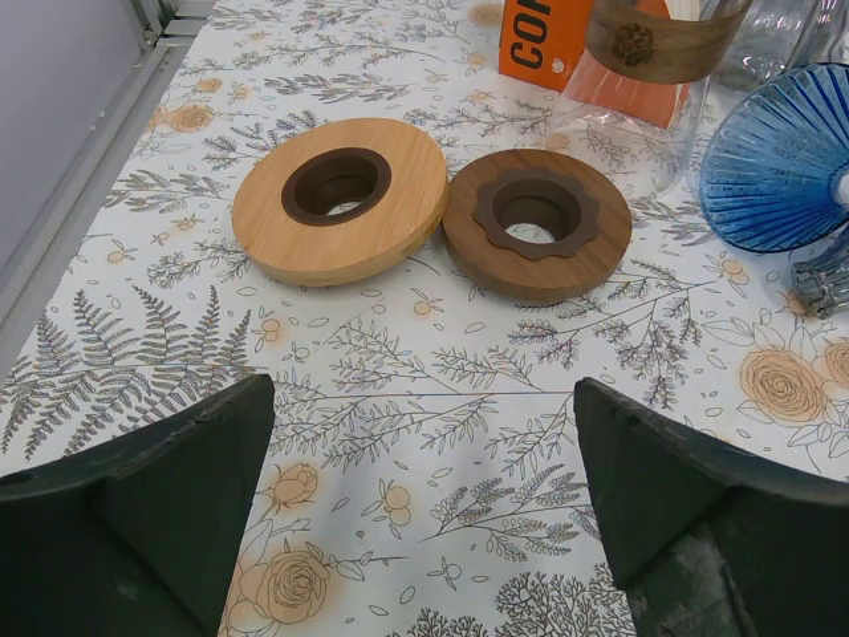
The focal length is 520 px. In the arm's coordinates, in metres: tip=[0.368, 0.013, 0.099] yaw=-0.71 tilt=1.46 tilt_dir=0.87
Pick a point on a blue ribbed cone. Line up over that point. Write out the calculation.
Blue ribbed cone: pixel (776, 158)
Where the gripper would land: (422, 484)
Gap right in the image ≈ 0.190 m
Gap up in the image ≈ 0.164 m
Image right, in the arm's axes = (cos(yaw), sin(yaw)) = (cos(-0.71), sin(-0.71)) = (0.758, -0.652)
Image up, in the arm's axes = (-sin(yaw), cos(yaw)) = (0.652, 0.758)
Move = gap right · image right + gap up · image up = 0.190 · (0.758, -0.652) + 0.164 · (0.652, 0.758) = (0.251, 0.000) m
Goal = tip + move = (0.368, 0.013) + (0.251, 0.000) = (0.619, 0.013) m
Length of the move = √(0.251² + 0.000²) = 0.251 m
Lined up before moving (within 0.02 m)? 0.251 ≥ 0.02, so no
